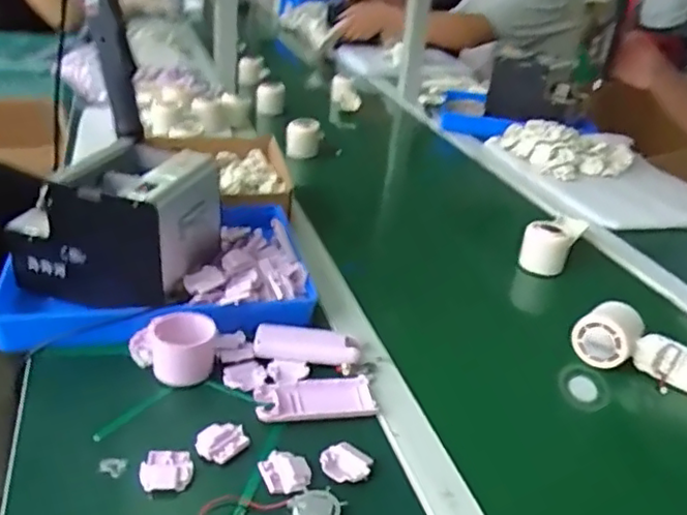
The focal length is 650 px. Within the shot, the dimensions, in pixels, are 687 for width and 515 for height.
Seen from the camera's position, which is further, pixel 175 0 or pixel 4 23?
pixel 175 0

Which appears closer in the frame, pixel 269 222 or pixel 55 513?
pixel 55 513

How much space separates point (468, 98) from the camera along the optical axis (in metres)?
1.529

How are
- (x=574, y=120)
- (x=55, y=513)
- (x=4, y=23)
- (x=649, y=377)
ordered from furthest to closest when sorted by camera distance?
1. (x=4, y=23)
2. (x=574, y=120)
3. (x=649, y=377)
4. (x=55, y=513)

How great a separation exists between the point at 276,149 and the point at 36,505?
65.2 cm

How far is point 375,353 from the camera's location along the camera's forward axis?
0.656 meters

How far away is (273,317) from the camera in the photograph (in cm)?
66.3

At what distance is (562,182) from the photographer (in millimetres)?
1127

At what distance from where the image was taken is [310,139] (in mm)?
1145

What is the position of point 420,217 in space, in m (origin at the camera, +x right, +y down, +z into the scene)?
(0.175, -0.091, 1.490)

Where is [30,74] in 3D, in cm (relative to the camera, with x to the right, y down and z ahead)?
(-70.2, -41.0, 144.9)

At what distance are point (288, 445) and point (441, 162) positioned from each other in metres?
1.056

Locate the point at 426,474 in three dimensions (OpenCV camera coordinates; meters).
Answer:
(0.065, 0.170, 0.516)

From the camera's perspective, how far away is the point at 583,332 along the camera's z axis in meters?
0.682

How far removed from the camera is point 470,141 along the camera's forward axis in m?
1.339

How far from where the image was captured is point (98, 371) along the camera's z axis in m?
0.600

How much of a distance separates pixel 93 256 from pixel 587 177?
850 millimetres

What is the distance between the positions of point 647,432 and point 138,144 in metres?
0.668

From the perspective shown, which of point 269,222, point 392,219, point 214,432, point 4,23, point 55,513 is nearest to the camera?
point 55,513

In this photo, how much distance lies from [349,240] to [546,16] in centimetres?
98.1

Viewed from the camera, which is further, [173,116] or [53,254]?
[173,116]

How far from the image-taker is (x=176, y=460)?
1.651ft

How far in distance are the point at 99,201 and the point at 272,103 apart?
889 mm
